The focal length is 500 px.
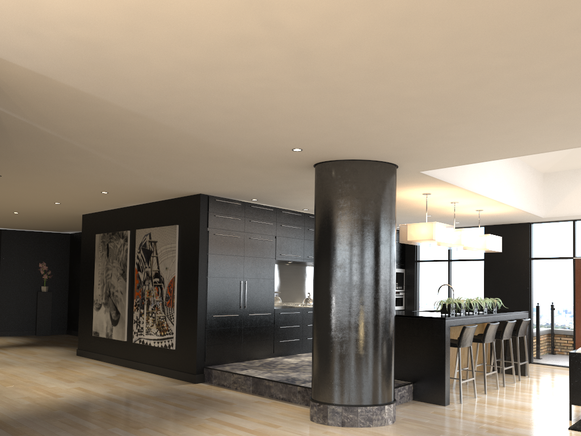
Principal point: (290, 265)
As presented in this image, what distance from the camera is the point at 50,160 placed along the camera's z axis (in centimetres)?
547

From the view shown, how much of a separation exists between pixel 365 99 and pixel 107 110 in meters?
1.95

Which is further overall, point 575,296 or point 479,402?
point 575,296

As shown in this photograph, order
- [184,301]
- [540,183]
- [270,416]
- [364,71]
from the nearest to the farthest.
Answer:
1. [364,71]
2. [270,416]
3. [184,301]
4. [540,183]

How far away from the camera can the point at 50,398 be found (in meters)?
6.08

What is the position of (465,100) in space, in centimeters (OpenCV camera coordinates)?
(122, -115, 350)

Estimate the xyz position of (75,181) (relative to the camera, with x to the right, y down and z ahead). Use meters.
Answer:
(-2.82, -1.11, 6.56)

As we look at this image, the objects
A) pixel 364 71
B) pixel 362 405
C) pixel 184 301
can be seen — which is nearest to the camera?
pixel 364 71

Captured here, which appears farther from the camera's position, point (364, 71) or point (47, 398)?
point (47, 398)

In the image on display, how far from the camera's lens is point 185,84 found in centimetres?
330

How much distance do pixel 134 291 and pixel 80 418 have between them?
133 inches

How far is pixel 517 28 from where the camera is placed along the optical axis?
2.52 metres

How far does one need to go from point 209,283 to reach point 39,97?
406cm

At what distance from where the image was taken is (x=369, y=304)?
5.14 metres

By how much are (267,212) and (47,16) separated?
5829 mm

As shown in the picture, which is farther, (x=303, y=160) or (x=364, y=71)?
(x=303, y=160)

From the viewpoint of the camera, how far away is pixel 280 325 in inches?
332

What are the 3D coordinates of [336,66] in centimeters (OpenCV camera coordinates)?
(28, -119, 299)

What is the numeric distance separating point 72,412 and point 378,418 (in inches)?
130

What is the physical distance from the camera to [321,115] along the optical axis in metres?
3.86

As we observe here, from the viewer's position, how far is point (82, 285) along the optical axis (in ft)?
31.7

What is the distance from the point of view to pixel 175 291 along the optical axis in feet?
24.7

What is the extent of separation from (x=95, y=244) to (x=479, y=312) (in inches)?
270
